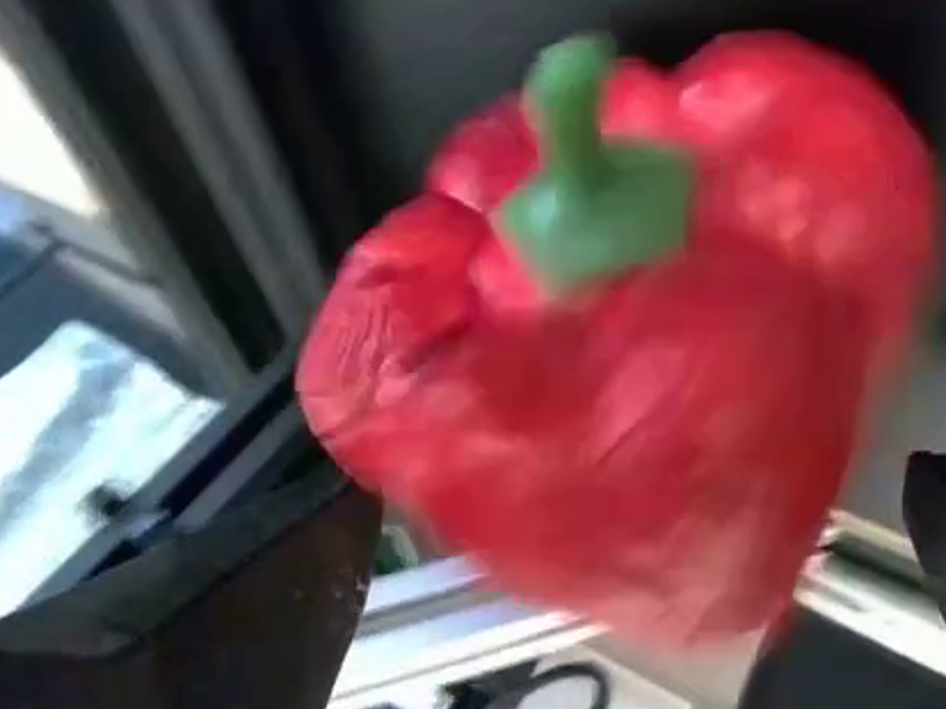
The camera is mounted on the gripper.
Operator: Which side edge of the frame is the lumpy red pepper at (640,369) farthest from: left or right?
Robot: left
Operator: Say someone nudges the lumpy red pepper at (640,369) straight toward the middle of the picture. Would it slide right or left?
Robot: left
